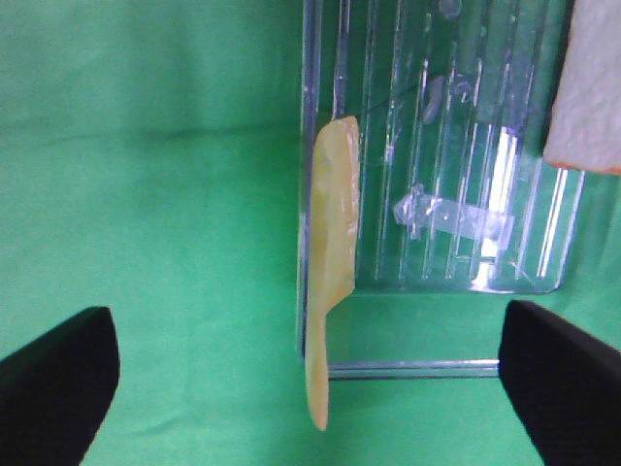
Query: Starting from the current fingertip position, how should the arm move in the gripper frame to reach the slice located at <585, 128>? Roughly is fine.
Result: 10 centimeters right, 4 centimeters up, 8 centimeters forward.
